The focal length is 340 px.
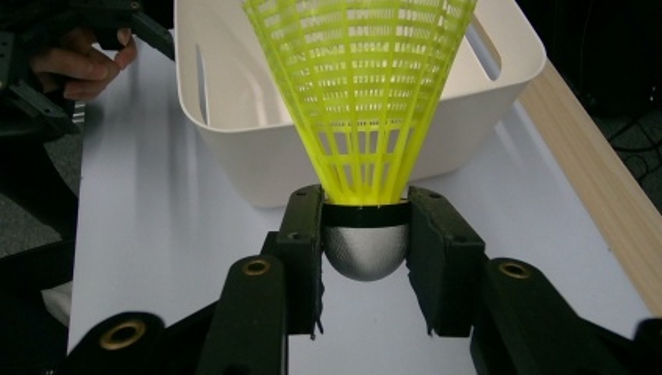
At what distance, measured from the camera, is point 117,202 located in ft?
1.118

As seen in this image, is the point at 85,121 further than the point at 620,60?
No

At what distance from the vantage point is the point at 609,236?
0.364 metres

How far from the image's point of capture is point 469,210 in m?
0.346

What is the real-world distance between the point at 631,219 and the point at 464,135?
256mm

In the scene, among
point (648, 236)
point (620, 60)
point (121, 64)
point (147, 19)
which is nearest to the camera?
point (147, 19)

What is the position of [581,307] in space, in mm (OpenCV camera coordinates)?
(232, 109, 309)

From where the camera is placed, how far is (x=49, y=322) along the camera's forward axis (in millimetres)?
346

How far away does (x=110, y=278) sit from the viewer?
0.309m

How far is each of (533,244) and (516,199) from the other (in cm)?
4.9

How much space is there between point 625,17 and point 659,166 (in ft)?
1.972

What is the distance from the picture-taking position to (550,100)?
443mm

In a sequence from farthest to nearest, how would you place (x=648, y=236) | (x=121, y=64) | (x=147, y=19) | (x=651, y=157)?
(x=651, y=157) > (x=648, y=236) > (x=121, y=64) > (x=147, y=19)

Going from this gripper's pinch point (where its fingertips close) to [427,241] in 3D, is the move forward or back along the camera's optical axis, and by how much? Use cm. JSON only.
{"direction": "back", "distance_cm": 3.0}

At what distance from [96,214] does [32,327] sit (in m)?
0.125

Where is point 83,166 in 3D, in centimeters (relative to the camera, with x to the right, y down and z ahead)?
(-26.1, -2.4, 35.7)

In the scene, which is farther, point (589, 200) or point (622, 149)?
point (622, 149)

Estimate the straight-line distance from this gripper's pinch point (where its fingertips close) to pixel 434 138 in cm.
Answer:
17.9

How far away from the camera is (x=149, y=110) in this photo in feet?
1.275

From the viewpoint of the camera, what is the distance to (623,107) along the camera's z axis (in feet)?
4.155

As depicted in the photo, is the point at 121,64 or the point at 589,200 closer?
the point at 121,64

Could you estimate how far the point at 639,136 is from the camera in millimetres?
1328

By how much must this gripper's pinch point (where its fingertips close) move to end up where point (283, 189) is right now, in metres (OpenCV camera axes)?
(-0.050, -0.007, 0.186)

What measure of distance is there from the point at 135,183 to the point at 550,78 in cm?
53.5

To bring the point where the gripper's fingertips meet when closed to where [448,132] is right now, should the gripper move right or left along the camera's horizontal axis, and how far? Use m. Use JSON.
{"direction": "right", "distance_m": 0.084}

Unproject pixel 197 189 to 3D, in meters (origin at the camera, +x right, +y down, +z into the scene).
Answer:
(-0.136, 0.001, 0.348)

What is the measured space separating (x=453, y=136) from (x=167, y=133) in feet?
0.982
